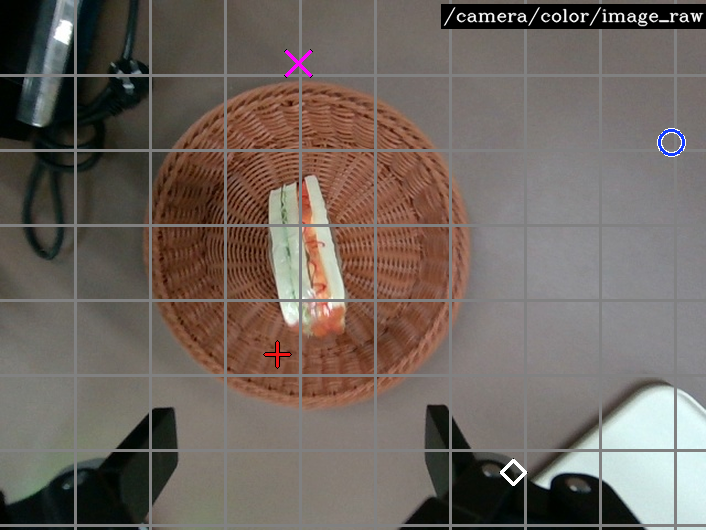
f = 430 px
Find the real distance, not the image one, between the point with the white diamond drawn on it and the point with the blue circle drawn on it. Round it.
16 inches
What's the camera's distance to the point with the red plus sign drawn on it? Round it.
17 inches
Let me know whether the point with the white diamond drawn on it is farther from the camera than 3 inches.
yes
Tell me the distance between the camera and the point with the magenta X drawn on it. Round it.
16 inches
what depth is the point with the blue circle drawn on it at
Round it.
15 inches
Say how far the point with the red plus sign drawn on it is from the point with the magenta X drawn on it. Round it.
11 inches
